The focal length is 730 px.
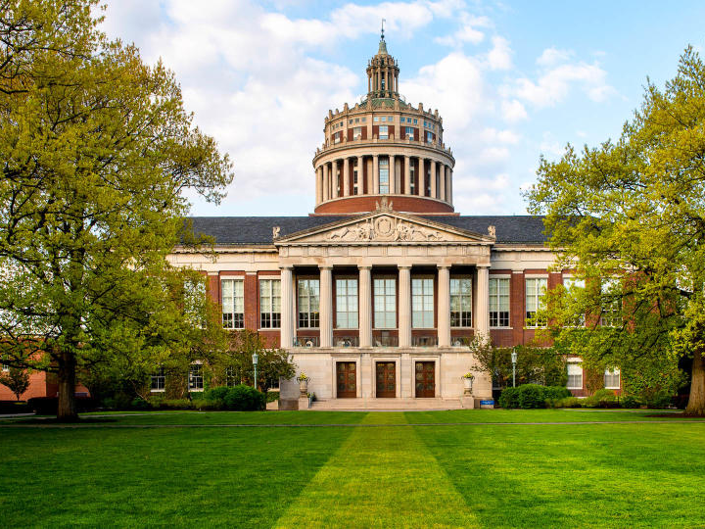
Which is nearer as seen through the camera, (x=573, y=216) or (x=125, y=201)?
(x=125, y=201)

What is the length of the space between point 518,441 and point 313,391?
39363 millimetres

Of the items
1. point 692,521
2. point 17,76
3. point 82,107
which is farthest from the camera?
point 82,107

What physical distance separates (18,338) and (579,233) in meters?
24.0

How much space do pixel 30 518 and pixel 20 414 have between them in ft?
138

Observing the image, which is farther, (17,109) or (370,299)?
(370,299)

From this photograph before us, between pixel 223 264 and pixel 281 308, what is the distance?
7146mm

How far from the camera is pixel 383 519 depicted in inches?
412

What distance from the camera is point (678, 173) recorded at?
27.9 meters

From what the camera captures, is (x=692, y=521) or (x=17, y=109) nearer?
(x=692, y=521)

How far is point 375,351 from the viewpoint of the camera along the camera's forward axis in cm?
6035

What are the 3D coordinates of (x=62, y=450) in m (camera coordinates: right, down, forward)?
(-7.74, 4.96, 20.00)

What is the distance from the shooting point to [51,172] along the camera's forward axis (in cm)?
2321

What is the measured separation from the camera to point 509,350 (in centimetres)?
5542

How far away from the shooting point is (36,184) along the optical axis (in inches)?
886

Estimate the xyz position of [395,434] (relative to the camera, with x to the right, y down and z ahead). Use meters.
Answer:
(1.44, 5.73, 24.74)

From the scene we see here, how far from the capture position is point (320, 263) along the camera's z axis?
62499 mm

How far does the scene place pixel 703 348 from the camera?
32286 millimetres

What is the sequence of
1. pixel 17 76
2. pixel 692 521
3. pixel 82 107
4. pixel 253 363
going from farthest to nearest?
pixel 253 363 → pixel 82 107 → pixel 17 76 → pixel 692 521

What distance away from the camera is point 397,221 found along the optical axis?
62423 mm

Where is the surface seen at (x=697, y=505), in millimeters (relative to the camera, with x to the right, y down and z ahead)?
(5358, 3749, 11182)

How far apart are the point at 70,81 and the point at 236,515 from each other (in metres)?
18.9

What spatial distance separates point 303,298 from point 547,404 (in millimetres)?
24590
